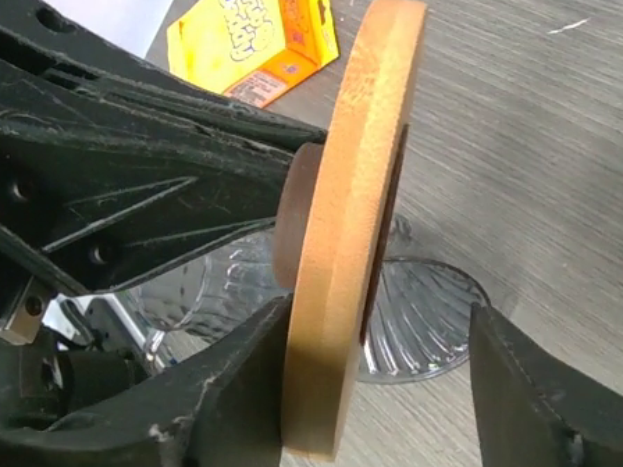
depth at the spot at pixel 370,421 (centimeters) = 39.2
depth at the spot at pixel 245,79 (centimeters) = 48.6
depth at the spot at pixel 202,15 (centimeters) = 53.5
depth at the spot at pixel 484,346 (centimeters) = 12.1
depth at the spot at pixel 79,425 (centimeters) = 7.5
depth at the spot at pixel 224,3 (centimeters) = 51.6
